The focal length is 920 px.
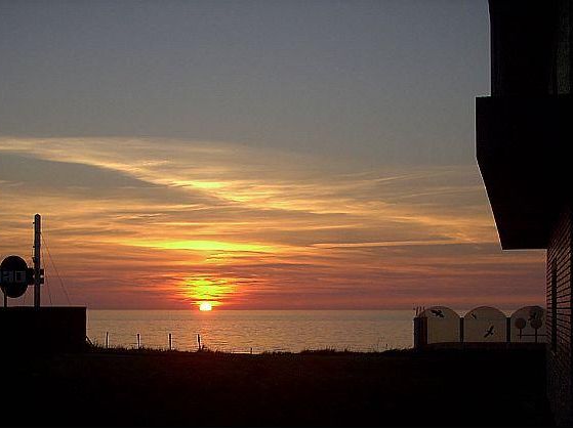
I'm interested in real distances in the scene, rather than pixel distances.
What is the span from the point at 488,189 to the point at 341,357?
57.9 feet

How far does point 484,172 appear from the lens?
33.6ft

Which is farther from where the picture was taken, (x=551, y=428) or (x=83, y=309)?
(x=83, y=309)

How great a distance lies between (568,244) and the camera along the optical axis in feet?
41.6

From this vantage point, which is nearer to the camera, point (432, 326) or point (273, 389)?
point (273, 389)

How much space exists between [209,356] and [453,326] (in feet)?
37.3

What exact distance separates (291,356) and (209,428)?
14.3 meters

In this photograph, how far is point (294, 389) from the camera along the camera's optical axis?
1989cm

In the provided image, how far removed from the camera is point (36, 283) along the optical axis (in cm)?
3245

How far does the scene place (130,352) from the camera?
1219 inches

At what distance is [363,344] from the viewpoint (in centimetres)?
7233

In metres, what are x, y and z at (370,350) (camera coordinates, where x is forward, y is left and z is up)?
(39.34, -3.59, -5.83)

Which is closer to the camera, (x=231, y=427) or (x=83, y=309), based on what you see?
(x=231, y=427)

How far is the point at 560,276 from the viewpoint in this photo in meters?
14.6

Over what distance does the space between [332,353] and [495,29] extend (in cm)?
1898

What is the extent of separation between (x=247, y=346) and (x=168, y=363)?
3688cm

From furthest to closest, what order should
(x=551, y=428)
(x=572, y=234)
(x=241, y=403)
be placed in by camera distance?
(x=241, y=403)
(x=551, y=428)
(x=572, y=234)

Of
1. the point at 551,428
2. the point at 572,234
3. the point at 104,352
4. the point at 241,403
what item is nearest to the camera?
the point at 572,234

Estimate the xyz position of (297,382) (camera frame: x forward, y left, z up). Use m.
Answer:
(21.05, -0.26, -3.86)

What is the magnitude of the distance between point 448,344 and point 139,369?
15156 millimetres

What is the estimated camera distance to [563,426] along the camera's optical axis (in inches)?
505

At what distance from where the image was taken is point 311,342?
255 ft

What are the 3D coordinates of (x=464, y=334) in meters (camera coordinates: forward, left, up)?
(36.02, -6.95, -4.68)
